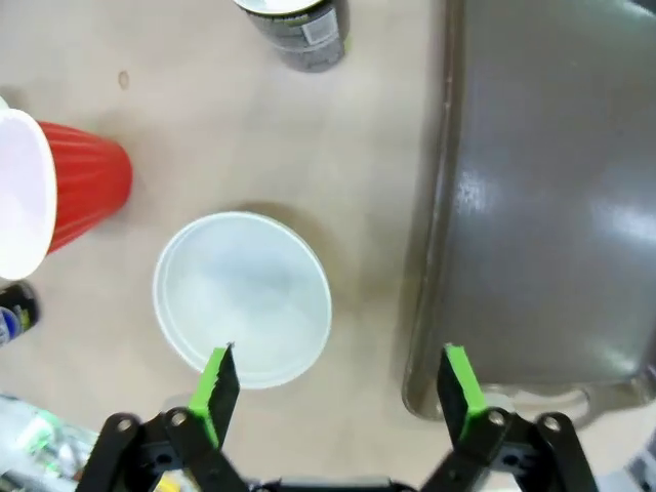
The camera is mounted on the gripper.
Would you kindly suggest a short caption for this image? Gripper above a tabletop with assorted kitchenware
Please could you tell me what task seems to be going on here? Possibly handling tabletop items; the exact task is unclear
Depth reading at the surface at 227,171? (Unit: centimeters) Round it. 24cm
The surface at 154,410 — depth? (Unit: centimeters) Round it. 30cm
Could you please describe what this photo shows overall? A gripper with bright green tips reaches in from the bottom edge over a beige surface. A round white bowl sits near the middle, with a red cup with a white interior lying on its side to the left and a large dark tray to the right. A dark container with a white top is partly visible at the top, and a few other items are cut off at the left edge.
Could you estimate how far the white bowl at pixel 243,297 is from the camera? (Unit: centimeters) Round it. 26cm
10cm — is the surface at 263,114 closer than that to the camera? (yes/no) No
